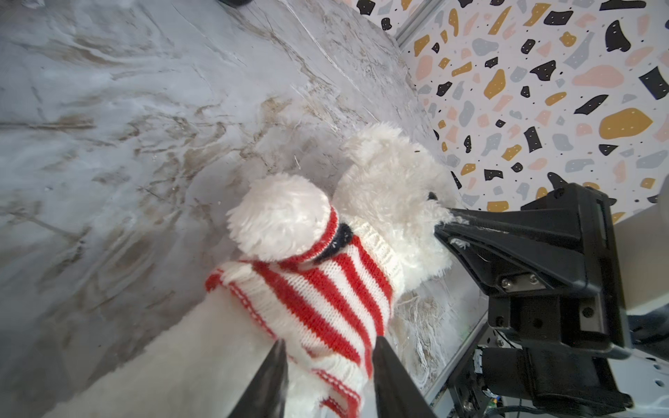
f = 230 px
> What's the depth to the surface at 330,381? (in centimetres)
About 12.1 centimetres
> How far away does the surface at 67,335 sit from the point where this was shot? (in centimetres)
About 13.7 centimetres
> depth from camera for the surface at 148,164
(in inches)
About 7.5 inches
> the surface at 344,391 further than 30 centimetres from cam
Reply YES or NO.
NO
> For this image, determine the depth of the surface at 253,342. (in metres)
About 0.116 metres
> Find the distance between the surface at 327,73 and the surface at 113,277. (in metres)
About 0.386 metres
